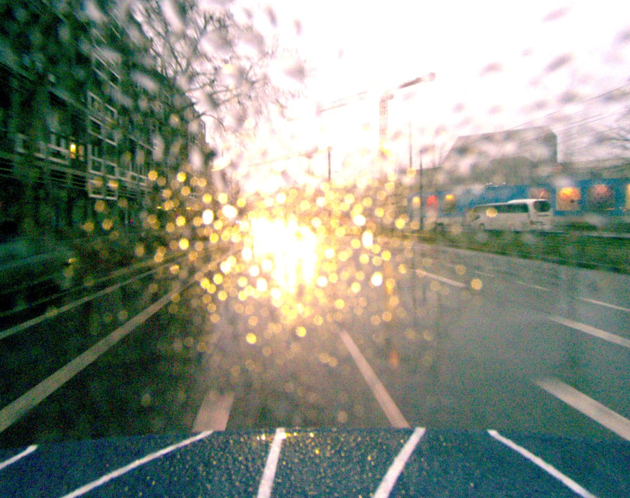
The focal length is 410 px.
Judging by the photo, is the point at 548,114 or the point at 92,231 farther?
the point at 92,231

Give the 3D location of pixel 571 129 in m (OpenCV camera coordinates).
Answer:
(8.02, -3.81, 13.62)

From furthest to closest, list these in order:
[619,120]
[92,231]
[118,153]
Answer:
[619,120] > [118,153] > [92,231]

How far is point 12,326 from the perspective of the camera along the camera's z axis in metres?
6.81

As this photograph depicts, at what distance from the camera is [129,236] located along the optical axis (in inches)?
1362

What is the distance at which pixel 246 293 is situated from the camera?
30.9ft

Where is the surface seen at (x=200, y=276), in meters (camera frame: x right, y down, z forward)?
(-3.62, 0.83, 12.58)

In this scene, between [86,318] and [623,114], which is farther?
[623,114]

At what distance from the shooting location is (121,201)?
33.0 meters

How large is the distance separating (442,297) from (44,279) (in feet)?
26.9

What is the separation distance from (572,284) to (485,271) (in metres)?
3.78

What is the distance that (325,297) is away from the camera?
8.80 m

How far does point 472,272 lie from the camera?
11.9 metres

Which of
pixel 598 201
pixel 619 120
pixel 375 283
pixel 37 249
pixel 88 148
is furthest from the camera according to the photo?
pixel 598 201

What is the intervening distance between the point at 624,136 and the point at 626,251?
29.3 m

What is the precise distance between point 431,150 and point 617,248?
9966mm

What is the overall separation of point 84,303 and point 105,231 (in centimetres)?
2345

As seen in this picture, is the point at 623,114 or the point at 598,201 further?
the point at 598,201

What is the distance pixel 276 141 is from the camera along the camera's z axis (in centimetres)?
2289

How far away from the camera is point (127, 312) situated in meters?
7.75

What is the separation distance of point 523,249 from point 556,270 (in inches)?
276

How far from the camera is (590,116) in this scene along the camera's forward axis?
13.9 metres

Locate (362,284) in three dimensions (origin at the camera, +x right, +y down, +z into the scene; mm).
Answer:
(1101, 856, 10480)
